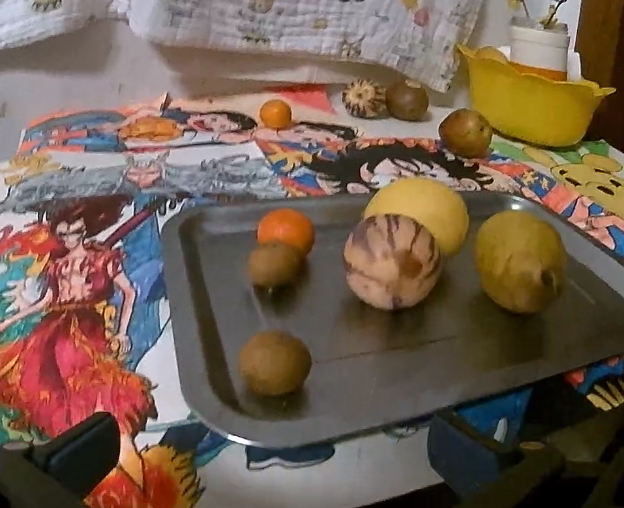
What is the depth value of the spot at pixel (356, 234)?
24.3cm, roughly.
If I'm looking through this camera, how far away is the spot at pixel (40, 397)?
18.3cm, roughly.
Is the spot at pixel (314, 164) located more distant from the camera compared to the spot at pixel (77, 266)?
Yes
